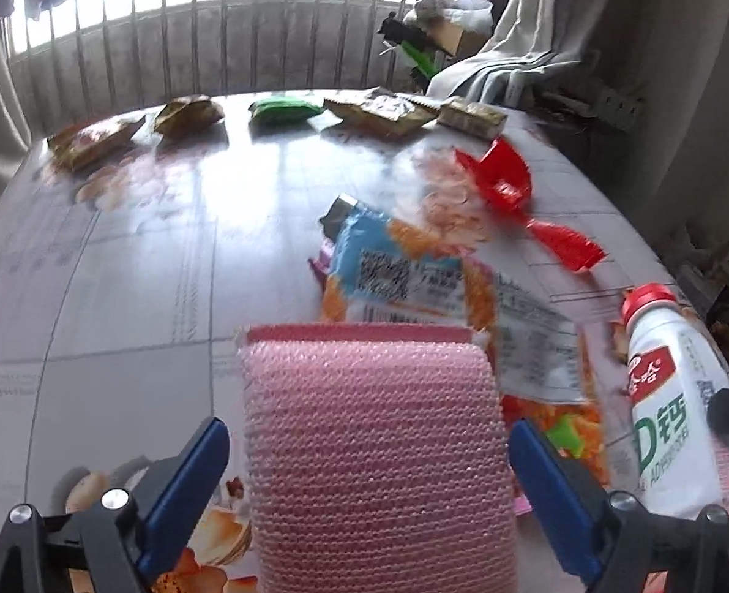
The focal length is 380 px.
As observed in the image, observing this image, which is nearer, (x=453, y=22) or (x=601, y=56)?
(x=601, y=56)

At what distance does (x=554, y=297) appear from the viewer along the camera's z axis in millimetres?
223

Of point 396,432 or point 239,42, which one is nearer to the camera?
point 396,432

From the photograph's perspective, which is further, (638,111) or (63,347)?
(638,111)

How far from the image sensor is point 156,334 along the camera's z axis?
17.2 centimetres

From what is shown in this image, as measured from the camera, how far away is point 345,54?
1749 millimetres

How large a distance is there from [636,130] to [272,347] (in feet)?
4.648

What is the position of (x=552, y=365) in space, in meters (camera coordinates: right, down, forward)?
(0.099, 0.035, 0.178)

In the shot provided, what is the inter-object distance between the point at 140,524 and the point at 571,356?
0.208 m

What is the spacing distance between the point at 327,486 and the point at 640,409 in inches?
6.96

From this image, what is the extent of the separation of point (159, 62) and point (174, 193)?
187.1 centimetres

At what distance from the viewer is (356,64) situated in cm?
180.6

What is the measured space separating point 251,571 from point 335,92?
522mm

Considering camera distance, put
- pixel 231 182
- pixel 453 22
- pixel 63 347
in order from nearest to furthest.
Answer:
pixel 63 347, pixel 231 182, pixel 453 22

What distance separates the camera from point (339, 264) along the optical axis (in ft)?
0.565

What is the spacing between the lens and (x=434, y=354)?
0.114 metres

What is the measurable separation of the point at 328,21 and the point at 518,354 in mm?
2064

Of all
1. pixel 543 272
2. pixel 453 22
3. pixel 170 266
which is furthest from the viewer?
pixel 453 22

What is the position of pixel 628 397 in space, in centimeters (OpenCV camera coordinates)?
(15.6, 5.6, 17.7)

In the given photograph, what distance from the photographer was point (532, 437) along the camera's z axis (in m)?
0.091

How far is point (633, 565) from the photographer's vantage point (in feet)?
0.140

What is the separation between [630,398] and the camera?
0.176 meters

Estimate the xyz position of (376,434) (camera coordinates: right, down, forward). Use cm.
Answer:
(0.3, 3.6, 9.5)
